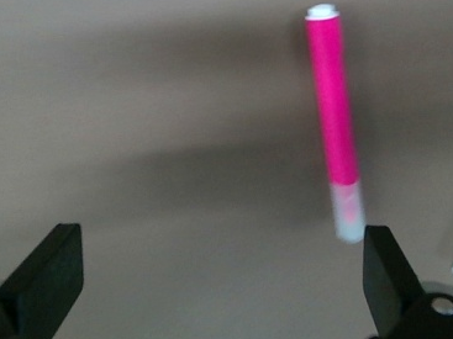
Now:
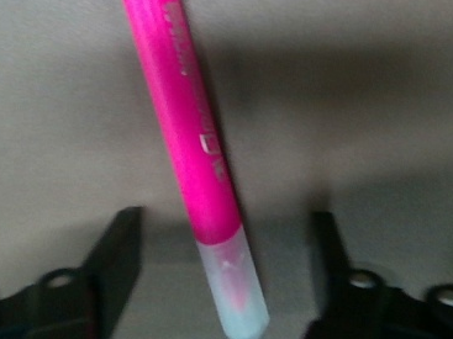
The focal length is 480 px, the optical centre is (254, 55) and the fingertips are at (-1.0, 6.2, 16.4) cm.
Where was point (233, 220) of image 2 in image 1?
[356, 175]
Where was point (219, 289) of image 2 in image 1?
[340, 210]
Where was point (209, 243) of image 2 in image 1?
[341, 185]
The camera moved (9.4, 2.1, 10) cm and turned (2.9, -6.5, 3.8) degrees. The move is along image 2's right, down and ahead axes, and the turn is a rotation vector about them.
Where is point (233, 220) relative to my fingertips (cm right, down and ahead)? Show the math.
Same point in image 1: (356, 175)
Lens distortion: small
Corrected for the turn = (356, 175) rotated by (-2.9, 6.5, -3.8) degrees = (425, 196)
Parallax in x = 425 − 233 = 192 px
Pixels from centre = 425 − 254 = 171 px
Depth = (focal length × move right − pixels from centre × move ahead) / parallax = (480 × 9.4 − 171 × 10) / 192 = (4512 − 1710) / 192 = 2802 / 192 = 14.6 cm
Right of the camera = (x − centre x) × depth / focal length = (233 − 254) × 14.6 / 480 = -0.6 cm
Down from the camera = (y − centre y) × depth / focal length = (220 − 55) × 14.6 / 480 = 5.0 cm
From the fingertips = (right, down, depth) − fingertips = (-0.6, 5.0, 14.6) − (-1.0, 6.2, 16.4) = (0.4, -1.2, -1.8) cm
If I closed now, would that point be between the fingertips? maybe
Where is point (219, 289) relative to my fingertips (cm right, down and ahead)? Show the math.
Same point in image 1: (340, 210)
Lens distortion: small
Corrected for the turn = (340, 210) rotated by (-2.9, 6.5, -3.8) degrees = (411, 234)
Parallax in x = 411 − 219 = 192 px
Pixels from centre = 411 − 254 = 157 px
Depth = (focal length × move right − pixels from centre × move ahead) / parallax = (480 × 9.4 − 157 × 10) / 192 = (4512 − 1570) / 192 = 2942 / 192 = 15.3 cm
Right of the camera = (x − centre x) × depth / focal length = (219 − 254) × 15.3 / 480 = -1.1 cm
Down from the camera = (y − centre y) × depth / focal length = (289 − 55) × 15.3 / 480 = 7.5 cm
From the fingertips = (right, down, depth) − fingertips = (-1.1, 7.5, 15.3) − (-1.0, 6.2, 16.4) = (-0.1, 1.3, -1.1) cm
If I closed now, would that point be between the fingertips? maybe
